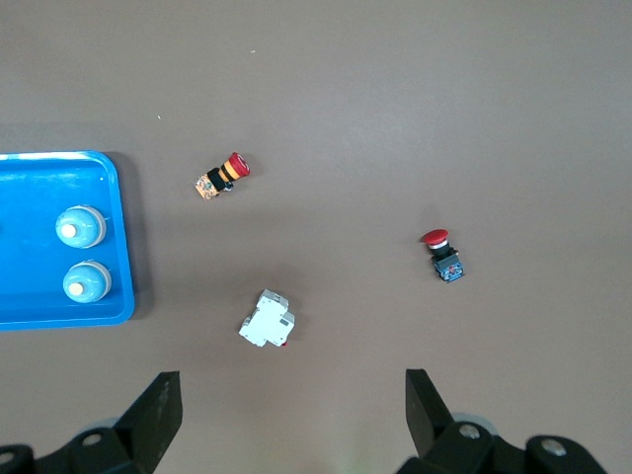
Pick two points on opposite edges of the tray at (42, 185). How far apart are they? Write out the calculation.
Real size ≈ 26.2 cm
Opposite edges: (60, 153), (67, 326)
Apparent size = √((67 - 60)² + (326 - 153)²) = 173 px
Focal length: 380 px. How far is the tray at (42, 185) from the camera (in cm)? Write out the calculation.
Depth = focal length × real size / apparent size = 380 × 26.2 / 173 = 57.5 cm
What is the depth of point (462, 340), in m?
0.638
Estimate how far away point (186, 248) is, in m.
0.599
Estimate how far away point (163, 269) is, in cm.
60.5
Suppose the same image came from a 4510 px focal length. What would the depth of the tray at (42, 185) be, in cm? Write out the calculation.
Depth = focal length × real size / apparent size = 4510 × 26.2 / 173 = 683.0 cm
